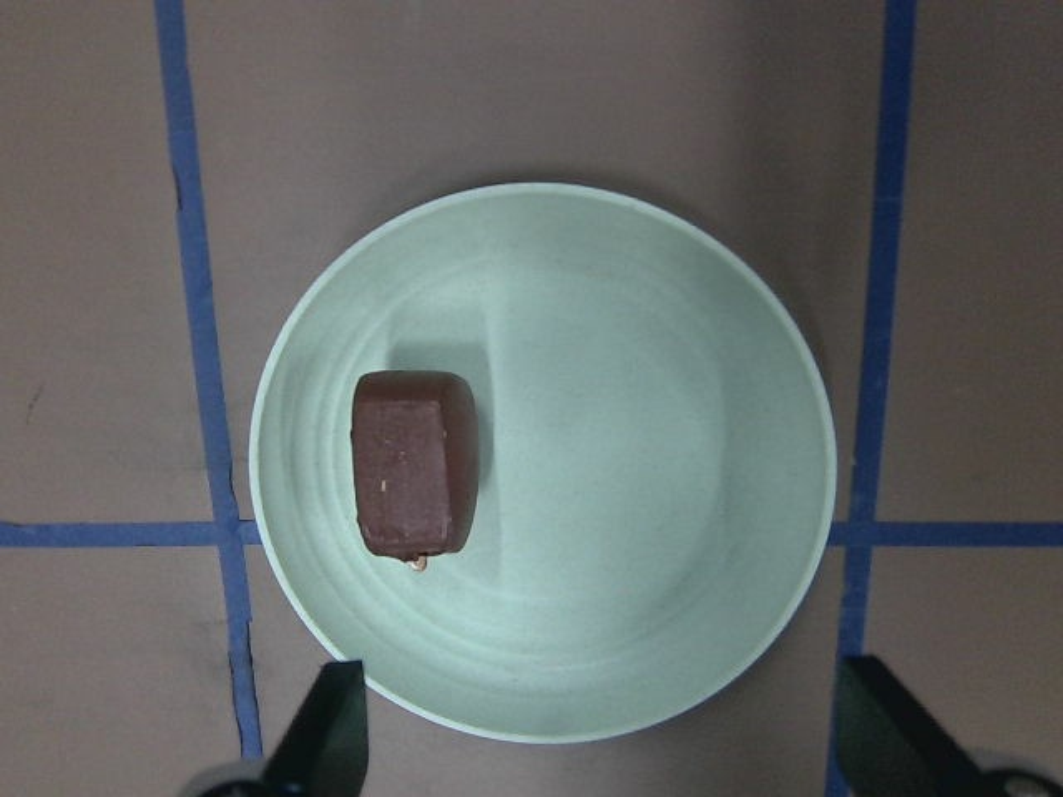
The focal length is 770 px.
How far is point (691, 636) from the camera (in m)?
0.286
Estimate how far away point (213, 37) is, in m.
0.260
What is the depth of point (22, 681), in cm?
31.8
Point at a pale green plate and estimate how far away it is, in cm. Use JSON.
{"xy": [648, 538], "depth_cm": 28.8}
